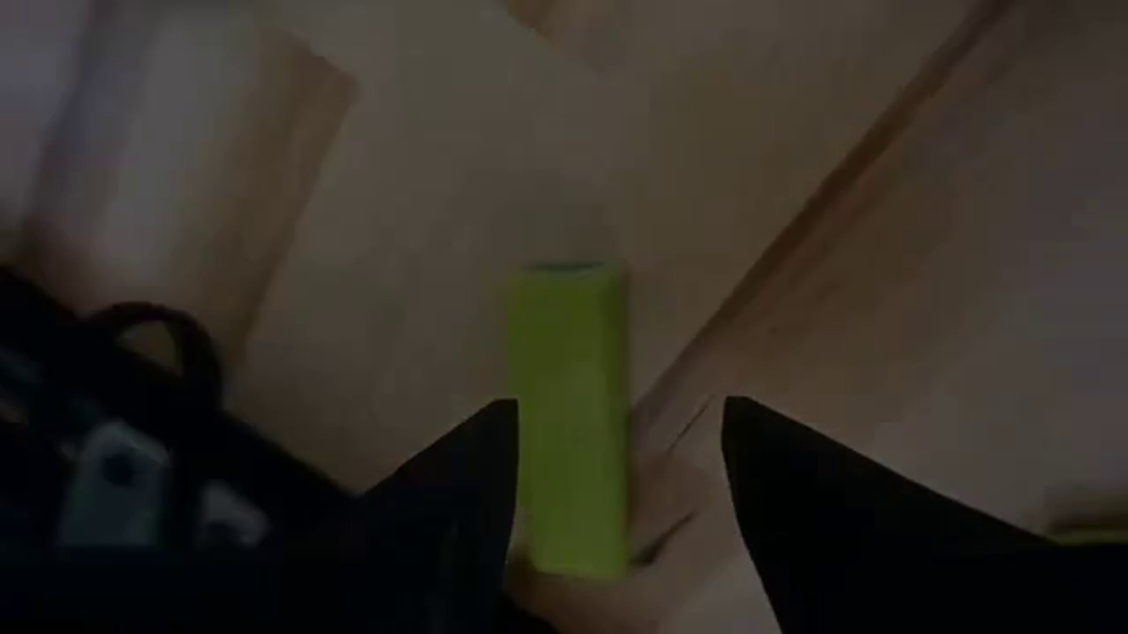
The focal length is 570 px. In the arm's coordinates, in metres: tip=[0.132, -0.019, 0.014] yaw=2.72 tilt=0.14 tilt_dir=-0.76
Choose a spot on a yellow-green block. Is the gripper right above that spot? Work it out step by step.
Yellow-green block: pixel (568, 414)
Spot straight below the gripper: (625, 381)
Offset right in the image ≈ -0.012 m
Offset up in the image ≈ -0.008 m
Image right, in the arm's axes = (cos(yaw), sin(yaw)) = (cos(2.72), sin(2.72)) = (-0.912, 0.409)
Image up, in the arm's axes = (-sin(yaw), cos(yaw)) = (-0.409, -0.912)
Move = offset right × image right + offset up × image up = -0.012 × (-0.912, 0.409) + (-0.008) × (-0.409, -0.912) = (0.014, 0.002) m
Target = tip + move = (0.132, -0.019) + (0.014, 0.002) = (0.146, -0.017) m
Distance to move = √(0.014² + 0.002²) = 0.014 m
Lined up (within 0.02 m)? 0.014 < 0.02, so yes
